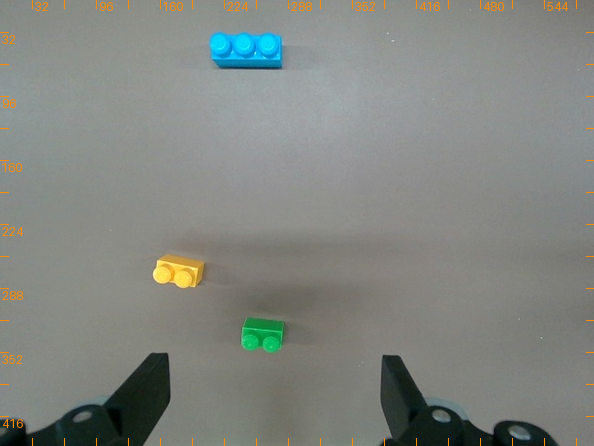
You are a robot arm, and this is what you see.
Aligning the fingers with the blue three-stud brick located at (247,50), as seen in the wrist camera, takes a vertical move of 26.4 centimeters up.
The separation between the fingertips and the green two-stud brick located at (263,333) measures 40.1 centimeters.
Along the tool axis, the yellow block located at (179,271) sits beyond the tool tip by 35.5 centimeters.
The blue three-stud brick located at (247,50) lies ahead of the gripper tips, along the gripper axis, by 32.5 centimeters.
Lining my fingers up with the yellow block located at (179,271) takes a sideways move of 16.5 centimeters left.
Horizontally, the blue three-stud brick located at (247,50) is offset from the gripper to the left.
